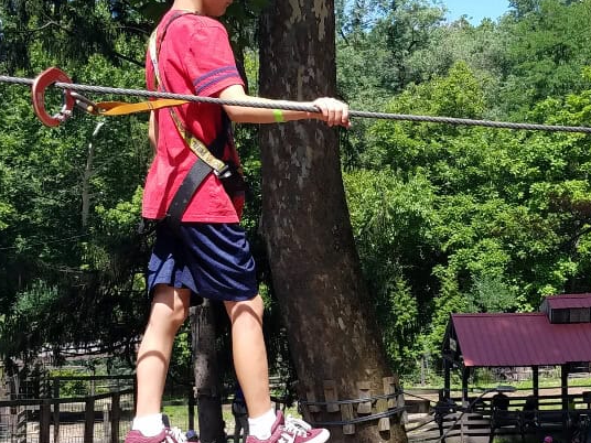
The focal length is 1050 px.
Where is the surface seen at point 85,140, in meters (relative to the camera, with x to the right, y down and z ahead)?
(-7.30, -2.83, 37.40)

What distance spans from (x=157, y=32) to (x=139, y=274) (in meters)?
10.5

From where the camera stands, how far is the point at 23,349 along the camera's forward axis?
12834mm

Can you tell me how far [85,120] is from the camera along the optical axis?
1480 inches

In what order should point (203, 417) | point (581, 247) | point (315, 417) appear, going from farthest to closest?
point (581, 247)
point (203, 417)
point (315, 417)

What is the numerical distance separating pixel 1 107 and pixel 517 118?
18923 millimetres

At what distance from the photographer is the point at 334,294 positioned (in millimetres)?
5495

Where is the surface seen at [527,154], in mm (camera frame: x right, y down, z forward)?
(7001, -2016, 31294)

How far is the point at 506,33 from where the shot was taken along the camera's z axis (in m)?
43.3

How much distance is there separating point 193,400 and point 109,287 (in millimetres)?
1713

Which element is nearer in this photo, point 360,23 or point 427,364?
point 427,364

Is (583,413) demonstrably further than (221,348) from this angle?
Yes

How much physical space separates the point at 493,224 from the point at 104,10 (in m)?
18.8

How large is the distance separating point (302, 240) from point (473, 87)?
30338mm

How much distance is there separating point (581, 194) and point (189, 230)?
27912 mm

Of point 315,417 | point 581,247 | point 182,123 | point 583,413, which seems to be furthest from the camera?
point 581,247

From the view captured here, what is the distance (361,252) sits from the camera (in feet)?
48.7

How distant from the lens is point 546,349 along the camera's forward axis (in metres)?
18.3

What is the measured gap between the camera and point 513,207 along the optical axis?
104 ft

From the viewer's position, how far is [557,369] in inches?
1391

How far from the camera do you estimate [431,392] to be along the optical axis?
28458 millimetres

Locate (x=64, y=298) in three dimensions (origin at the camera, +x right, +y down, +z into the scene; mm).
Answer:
(-2738, 912, 12777)

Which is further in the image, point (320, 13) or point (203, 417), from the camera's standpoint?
point (203, 417)
